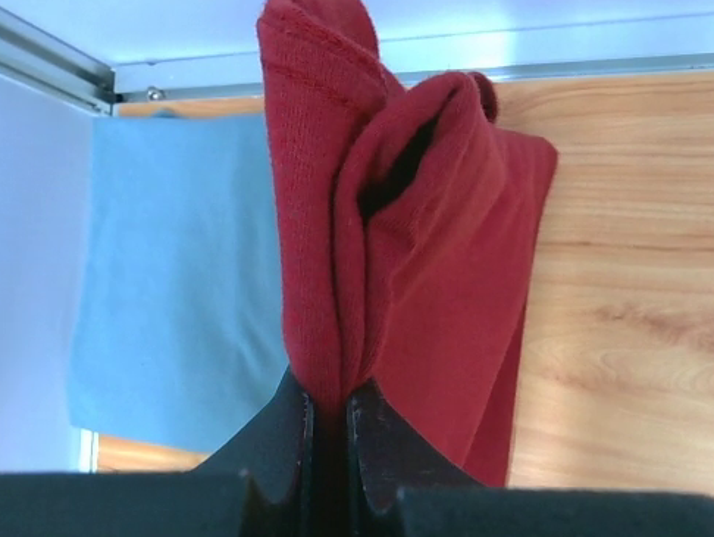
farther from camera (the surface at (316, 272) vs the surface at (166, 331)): surface at (166, 331)
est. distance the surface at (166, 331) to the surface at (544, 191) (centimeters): 25.0
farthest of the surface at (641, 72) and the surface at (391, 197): surface at (641, 72)
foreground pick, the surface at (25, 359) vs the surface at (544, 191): surface at (544, 191)
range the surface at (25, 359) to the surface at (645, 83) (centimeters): 44.6
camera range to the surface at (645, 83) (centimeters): 31.8
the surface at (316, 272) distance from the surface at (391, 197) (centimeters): 3.1
